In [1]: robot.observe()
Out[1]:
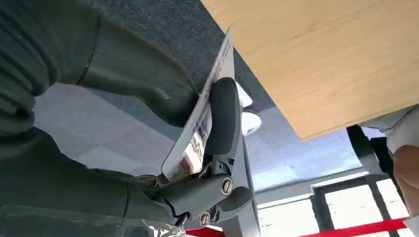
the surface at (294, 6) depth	29 cm.
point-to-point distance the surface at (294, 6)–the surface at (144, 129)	168 cm.
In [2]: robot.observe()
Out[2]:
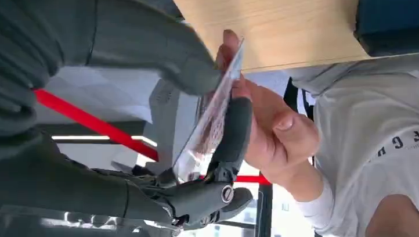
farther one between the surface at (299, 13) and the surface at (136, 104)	The surface at (136, 104).
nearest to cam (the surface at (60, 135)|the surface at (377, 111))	The surface at (377, 111).
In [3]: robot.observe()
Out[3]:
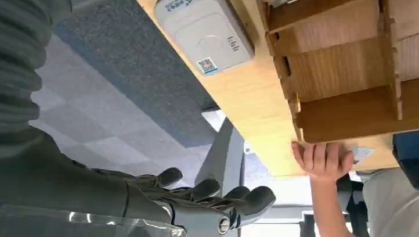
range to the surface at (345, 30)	25 cm.
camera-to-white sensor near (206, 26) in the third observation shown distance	31 cm.
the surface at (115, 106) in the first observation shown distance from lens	161 cm.
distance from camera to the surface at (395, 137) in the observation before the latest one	67 cm.
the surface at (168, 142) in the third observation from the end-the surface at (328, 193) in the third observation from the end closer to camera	The surface at (168, 142) in the third observation from the end.
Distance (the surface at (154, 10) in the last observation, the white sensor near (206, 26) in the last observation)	6 cm.
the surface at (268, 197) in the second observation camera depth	324 cm.
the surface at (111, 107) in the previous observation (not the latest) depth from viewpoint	295 cm.
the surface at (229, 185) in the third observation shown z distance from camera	145 cm.
